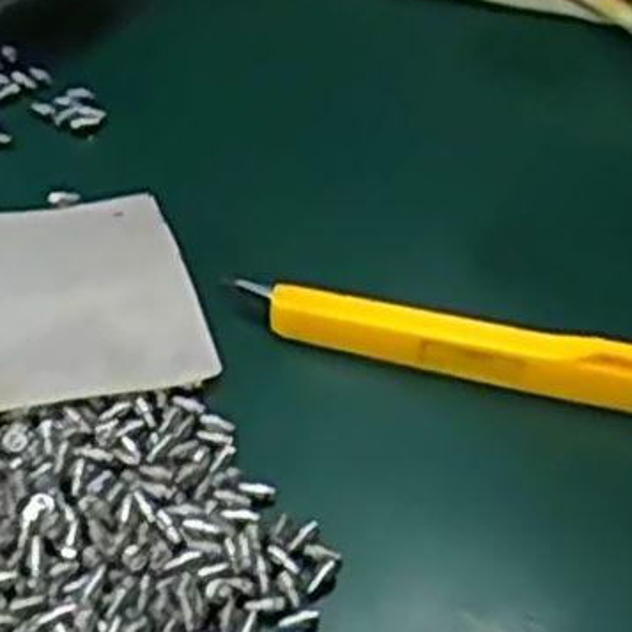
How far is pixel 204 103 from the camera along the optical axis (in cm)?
56.6

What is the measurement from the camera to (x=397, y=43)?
51.4 centimetres

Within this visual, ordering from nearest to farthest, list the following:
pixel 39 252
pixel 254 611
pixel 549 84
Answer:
pixel 254 611 < pixel 39 252 < pixel 549 84

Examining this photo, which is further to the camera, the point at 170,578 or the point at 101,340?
the point at 101,340

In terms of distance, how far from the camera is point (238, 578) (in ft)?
0.956

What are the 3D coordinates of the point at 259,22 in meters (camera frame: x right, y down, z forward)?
(-0.025, -0.132, 0.525)

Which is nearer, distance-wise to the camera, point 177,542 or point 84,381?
point 177,542

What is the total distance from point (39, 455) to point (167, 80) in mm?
292

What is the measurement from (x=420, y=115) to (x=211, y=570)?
31.0 cm

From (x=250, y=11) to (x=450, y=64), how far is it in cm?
9.2

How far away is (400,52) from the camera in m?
0.518

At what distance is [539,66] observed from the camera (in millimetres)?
500

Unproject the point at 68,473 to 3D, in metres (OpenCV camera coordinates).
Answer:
(-0.063, 0.040, 0.301)

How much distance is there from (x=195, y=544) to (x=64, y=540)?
1.25 inches

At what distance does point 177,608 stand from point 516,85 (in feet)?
1.023

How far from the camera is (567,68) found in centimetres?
49.8

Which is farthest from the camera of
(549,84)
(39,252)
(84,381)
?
(549,84)

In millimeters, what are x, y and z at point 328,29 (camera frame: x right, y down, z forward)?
(5, -127, 518)

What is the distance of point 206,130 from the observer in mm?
578

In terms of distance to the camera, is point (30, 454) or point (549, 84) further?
point (549, 84)

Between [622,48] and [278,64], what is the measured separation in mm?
156

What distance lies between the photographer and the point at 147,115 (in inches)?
22.67

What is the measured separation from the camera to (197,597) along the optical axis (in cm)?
28.6
